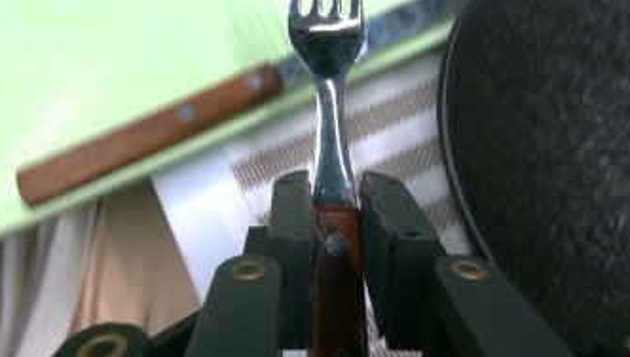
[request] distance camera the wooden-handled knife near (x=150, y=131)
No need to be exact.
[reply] 14 cm
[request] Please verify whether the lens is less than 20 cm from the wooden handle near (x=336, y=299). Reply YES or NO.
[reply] YES
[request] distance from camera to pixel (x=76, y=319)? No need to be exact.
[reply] 21 cm
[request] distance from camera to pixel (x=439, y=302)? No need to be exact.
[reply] 7 cm
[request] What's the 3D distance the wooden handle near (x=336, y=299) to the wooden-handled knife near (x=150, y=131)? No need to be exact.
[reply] 9 cm
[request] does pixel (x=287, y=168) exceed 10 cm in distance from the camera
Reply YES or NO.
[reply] YES
